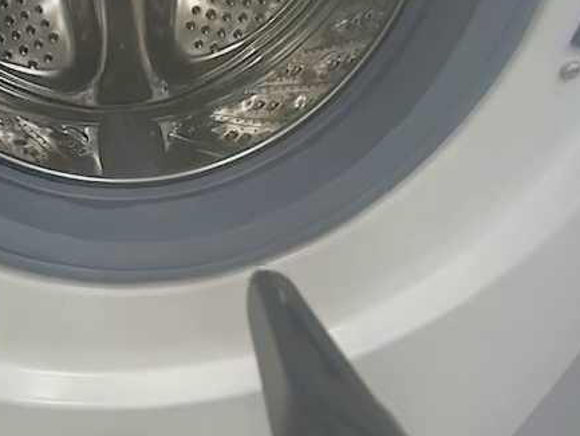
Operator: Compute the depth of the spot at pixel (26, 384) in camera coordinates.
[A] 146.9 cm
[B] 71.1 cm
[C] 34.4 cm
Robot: C
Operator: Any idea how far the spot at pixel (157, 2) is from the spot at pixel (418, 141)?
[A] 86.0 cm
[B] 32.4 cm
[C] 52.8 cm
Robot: B
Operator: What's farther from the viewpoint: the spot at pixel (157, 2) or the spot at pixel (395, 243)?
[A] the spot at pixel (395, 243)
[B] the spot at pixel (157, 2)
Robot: B
